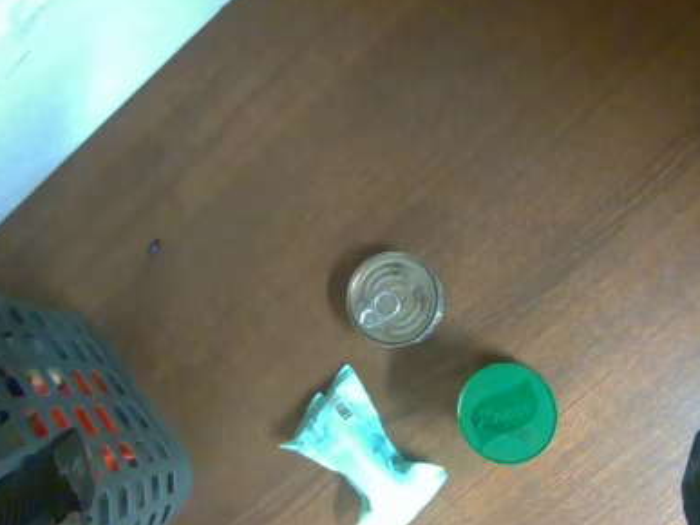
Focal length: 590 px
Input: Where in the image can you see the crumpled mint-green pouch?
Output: x=366, y=460
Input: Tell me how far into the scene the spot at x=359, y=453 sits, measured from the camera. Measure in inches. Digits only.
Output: 17.6
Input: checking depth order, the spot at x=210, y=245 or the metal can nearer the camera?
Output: metal can
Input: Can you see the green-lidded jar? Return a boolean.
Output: true
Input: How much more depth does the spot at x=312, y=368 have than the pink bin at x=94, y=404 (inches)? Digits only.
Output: no pink bin in view
